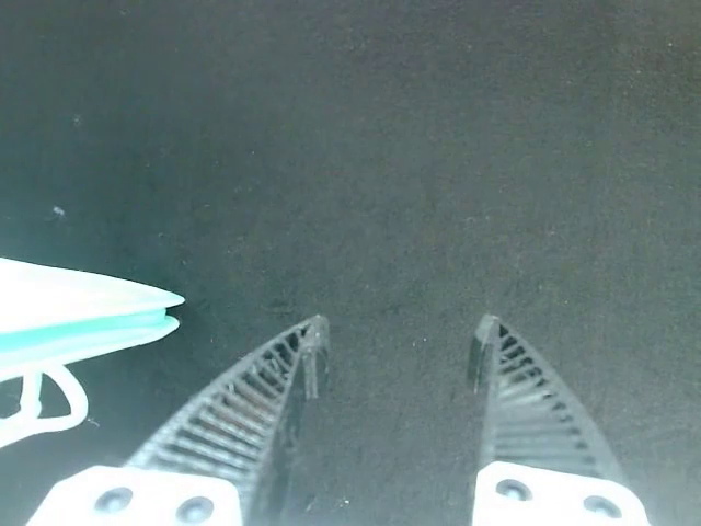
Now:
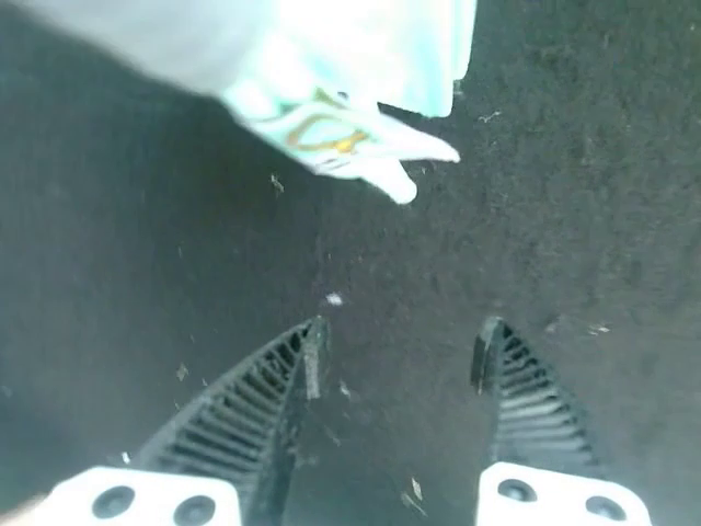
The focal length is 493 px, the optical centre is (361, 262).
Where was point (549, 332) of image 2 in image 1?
[303, 508]
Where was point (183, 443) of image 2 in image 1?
on the gripper
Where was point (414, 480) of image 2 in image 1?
out of view
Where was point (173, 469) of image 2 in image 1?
on the gripper
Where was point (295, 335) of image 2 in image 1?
on the gripper
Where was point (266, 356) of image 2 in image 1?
on the gripper
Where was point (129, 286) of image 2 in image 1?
out of view
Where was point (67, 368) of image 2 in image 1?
out of view
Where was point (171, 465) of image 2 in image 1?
on the gripper
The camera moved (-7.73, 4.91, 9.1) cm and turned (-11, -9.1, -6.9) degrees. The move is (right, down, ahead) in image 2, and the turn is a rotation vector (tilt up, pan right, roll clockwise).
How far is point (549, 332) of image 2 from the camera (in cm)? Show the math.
Match in image 1: (303, 508)
Lens distortion: small
Corrected for the turn = (303, 508) rotated by (11, 9.1, 6.9) degrees = (362, 394)
Shift in x = 362 - 549 = -187 px
Pixels from centre = 362 - 361 = 1 px
Depth = (focal length * move right - pixels from centre * move ahead) / shift = (493 * (-7.73) - 1 * 9.1) / (-187) = (-3810.89 - 9.1) / (-187) = -3819.99 / (-187) = 20.4 cm
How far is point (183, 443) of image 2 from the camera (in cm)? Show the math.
Match in image 1: it moves with the camera, so can't triangulate
Depth ≈ 9.1 cm
